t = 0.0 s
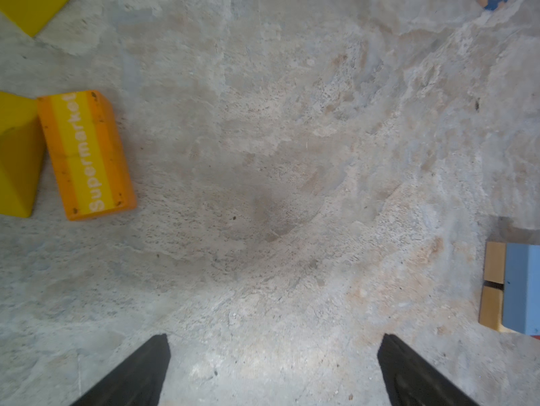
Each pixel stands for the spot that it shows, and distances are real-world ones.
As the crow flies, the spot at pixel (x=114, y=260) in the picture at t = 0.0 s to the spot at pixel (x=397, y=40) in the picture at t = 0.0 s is 0.24 metres.
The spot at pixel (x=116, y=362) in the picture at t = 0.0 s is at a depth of 0.13 metres.
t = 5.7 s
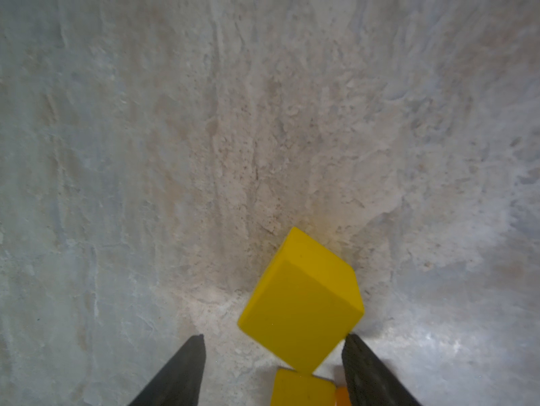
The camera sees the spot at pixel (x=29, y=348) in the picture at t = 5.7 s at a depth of 0.15 metres.
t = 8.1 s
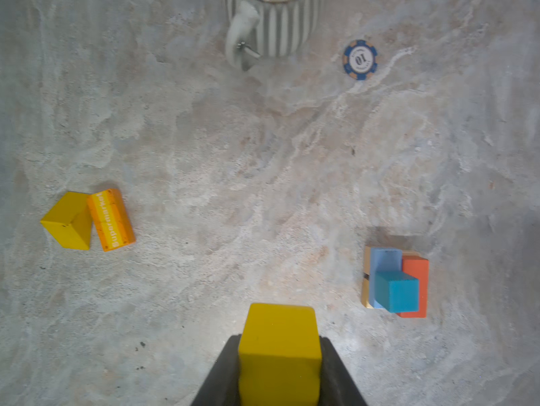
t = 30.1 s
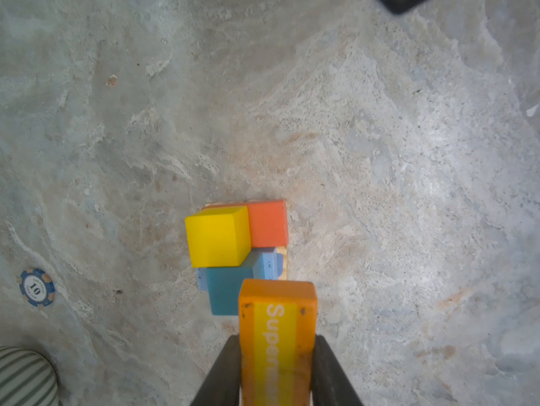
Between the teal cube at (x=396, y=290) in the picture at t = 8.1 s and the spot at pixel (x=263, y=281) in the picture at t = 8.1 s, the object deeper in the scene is the spot at pixel (x=263, y=281) in the picture at t = 8.1 s.
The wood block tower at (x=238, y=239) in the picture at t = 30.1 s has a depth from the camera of 0.14 metres.
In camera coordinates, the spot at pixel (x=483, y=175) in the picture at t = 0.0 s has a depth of 0.19 metres.
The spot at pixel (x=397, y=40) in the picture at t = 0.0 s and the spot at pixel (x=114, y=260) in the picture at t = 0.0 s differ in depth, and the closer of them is the spot at pixel (x=114, y=260) in the picture at t = 0.0 s.
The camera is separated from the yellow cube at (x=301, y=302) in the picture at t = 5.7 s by 0.07 metres.
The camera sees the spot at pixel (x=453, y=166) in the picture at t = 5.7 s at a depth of 0.08 metres.
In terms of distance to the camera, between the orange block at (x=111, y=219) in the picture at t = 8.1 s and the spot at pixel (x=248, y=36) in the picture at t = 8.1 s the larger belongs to the orange block at (x=111, y=219) in the picture at t = 8.1 s.
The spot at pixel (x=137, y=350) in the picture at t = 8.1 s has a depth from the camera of 0.26 metres.
